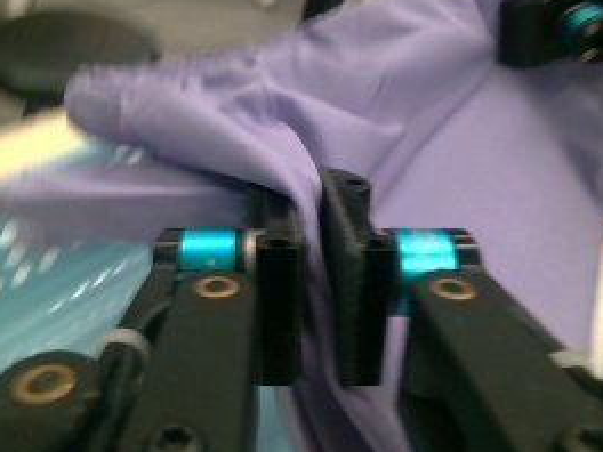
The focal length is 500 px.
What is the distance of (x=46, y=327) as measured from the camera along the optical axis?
252 millimetres

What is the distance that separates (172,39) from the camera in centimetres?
177.0

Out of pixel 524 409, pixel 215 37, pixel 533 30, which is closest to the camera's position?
pixel 524 409

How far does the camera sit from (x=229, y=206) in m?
0.11

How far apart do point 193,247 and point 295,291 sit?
19 millimetres

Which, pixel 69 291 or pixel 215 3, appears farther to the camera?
pixel 215 3

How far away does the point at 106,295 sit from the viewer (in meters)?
0.27

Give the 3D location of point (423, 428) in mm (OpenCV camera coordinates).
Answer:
(18, 29, 75)

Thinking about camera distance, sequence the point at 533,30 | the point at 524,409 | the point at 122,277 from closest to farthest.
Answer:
the point at 524,409 < the point at 533,30 < the point at 122,277

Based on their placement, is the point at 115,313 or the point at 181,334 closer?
the point at 181,334

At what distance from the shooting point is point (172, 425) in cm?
4.8

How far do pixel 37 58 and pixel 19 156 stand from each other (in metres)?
0.52

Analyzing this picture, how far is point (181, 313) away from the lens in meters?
0.07

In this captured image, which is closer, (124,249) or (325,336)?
(325,336)

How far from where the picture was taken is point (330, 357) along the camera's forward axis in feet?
0.30

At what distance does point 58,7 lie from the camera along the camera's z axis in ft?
2.89

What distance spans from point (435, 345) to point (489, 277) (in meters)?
0.02

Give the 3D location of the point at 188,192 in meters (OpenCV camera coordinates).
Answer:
(-0.026, -0.007, 0.110)

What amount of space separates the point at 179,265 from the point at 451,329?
4.5cm

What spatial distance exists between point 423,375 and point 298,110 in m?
0.07

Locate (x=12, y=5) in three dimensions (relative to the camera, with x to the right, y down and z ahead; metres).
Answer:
(-0.937, -0.716, 1.504)

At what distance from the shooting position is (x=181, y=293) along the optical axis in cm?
7.0

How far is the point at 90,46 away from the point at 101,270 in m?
0.68
